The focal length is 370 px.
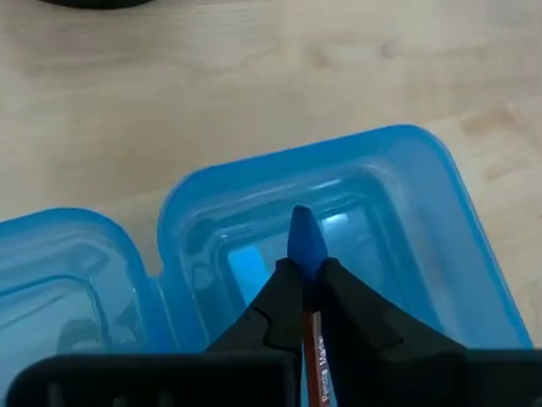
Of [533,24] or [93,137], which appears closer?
[93,137]

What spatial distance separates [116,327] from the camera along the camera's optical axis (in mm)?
137

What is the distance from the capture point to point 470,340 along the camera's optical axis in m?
0.184

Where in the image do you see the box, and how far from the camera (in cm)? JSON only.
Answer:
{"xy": [359, 244], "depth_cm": 18.9}

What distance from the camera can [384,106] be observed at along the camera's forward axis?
222mm

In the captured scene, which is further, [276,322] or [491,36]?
[491,36]

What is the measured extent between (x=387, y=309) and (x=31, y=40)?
0.185 metres

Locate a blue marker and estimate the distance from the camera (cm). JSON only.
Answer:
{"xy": [304, 240], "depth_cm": 9.8}

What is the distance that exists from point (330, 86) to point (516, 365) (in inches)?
7.69

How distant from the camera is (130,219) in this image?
156mm

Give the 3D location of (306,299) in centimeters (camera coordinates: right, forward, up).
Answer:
(0.9, 9.2, -2.4)

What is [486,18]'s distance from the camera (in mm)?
280

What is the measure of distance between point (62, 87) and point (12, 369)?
115 mm

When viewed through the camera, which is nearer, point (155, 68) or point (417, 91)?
point (155, 68)

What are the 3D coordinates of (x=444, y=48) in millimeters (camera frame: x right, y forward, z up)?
(121, 254, 108)

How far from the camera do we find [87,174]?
15.6cm

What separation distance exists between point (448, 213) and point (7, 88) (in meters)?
0.228

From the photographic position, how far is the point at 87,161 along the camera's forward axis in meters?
0.157

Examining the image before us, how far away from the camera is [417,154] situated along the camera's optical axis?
219 mm
